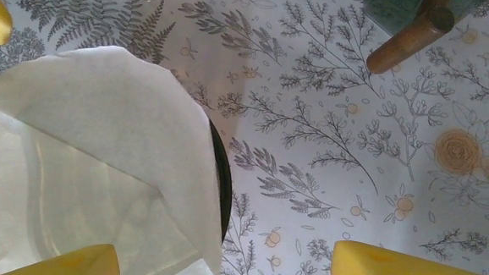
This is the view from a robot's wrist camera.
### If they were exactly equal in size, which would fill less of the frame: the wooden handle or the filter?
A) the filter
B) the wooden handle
B)

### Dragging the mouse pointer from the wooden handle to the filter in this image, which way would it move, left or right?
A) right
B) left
B)

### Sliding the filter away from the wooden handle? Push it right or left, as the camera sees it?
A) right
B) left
B)

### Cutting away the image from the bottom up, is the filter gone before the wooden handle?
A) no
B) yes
B)

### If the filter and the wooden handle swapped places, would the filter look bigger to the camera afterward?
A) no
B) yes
A)

